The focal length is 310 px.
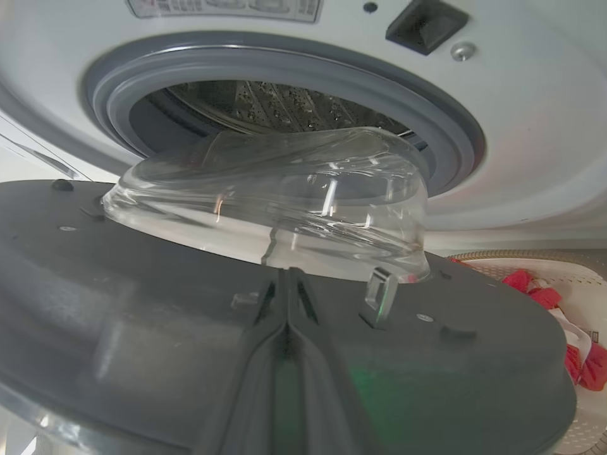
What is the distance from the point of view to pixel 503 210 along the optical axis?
346mm

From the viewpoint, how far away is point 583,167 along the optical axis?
22.0cm

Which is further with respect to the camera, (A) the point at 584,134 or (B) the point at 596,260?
(B) the point at 596,260

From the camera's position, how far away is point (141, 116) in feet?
0.888

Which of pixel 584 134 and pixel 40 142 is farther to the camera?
pixel 40 142

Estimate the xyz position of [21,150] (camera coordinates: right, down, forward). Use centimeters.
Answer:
(-34.5, -9.4, 34.2)

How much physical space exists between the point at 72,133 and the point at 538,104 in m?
0.374

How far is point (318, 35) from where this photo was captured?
0.132 m

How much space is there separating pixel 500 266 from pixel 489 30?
40.7cm

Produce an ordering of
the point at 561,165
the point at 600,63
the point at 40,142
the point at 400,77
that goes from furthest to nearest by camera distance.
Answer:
the point at 40,142, the point at 561,165, the point at 400,77, the point at 600,63

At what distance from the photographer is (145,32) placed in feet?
0.451

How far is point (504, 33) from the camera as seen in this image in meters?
0.117

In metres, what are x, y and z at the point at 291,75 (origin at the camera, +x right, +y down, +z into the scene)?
(-0.007, -0.077, 0.156)

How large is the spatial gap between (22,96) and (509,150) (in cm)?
36.1

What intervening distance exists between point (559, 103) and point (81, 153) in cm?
41.2

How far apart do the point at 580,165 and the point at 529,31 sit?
0.155 meters

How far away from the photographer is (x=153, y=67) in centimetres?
16.2

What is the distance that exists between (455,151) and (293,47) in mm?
134

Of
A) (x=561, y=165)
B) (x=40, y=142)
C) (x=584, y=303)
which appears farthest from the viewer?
(x=584, y=303)

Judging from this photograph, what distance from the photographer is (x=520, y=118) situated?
0.589ft

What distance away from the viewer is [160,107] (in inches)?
12.05

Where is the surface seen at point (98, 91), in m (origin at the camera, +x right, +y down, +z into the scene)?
(-0.138, -0.092, 0.195)

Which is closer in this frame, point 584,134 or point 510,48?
point 510,48
